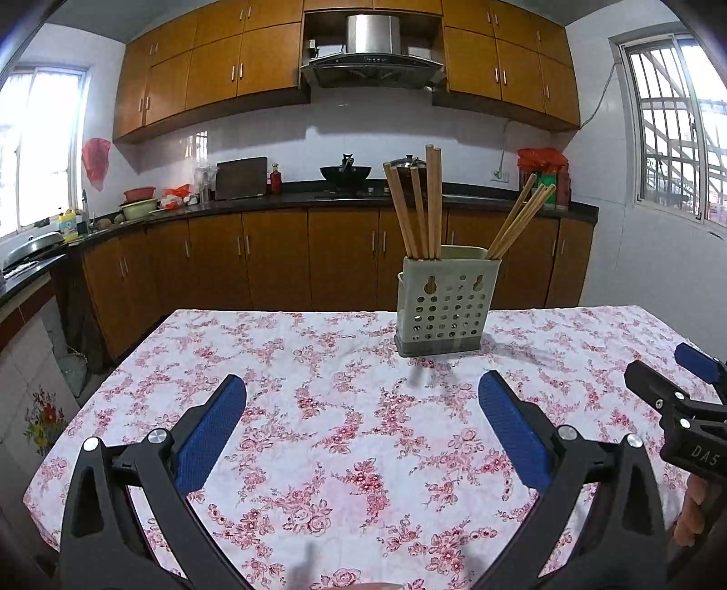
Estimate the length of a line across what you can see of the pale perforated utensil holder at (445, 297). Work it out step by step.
Physical size ≈ 15.3 cm
Opposite edges: (444, 353), (451, 245)
Size in the image = sqrt((451 - 444)^2 + (353 - 245)^2) = 108 px
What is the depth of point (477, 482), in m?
0.191
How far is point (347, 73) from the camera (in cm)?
133.8
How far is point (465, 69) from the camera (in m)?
1.235
